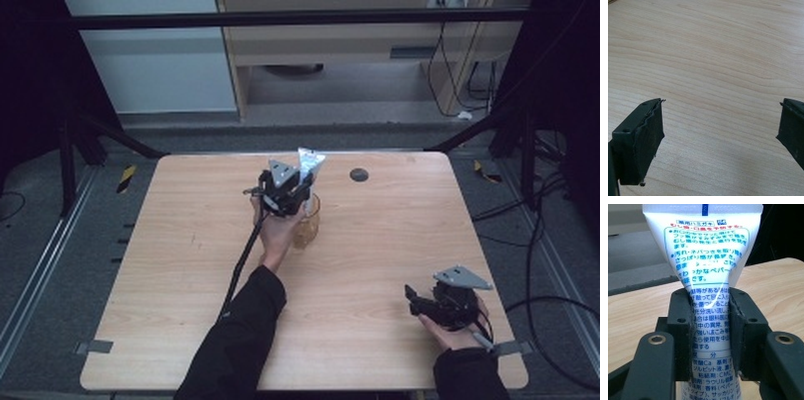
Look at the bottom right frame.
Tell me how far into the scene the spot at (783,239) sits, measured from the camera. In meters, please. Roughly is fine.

1.36 m

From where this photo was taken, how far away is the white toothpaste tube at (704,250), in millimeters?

96 mm

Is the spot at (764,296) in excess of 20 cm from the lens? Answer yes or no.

Yes

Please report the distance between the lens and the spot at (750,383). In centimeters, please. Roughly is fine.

24 cm

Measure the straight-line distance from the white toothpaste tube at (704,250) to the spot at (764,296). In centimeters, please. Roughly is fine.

29 cm

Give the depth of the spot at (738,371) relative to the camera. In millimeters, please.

89 mm

